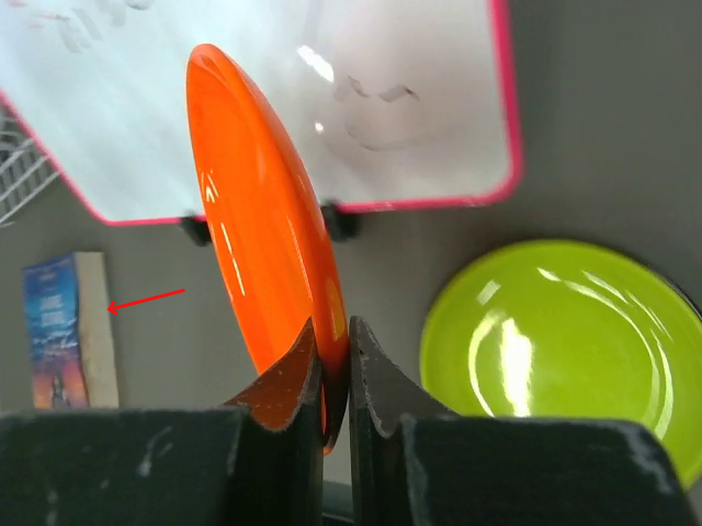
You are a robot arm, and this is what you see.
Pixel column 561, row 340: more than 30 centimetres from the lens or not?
Nope.
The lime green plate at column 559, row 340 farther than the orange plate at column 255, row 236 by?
5 centimetres.
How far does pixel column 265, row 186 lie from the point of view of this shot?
17 centimetres.
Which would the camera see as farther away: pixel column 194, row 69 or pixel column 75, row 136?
Pixel column 75, row 136.
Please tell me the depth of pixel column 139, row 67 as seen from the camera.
29 centimetres.
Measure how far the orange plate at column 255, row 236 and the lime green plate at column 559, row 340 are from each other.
18 centimetres.
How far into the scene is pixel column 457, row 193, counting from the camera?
25 centimetres.
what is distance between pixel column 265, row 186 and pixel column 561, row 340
19 centimetres.
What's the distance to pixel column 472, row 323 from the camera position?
27 centimetres.
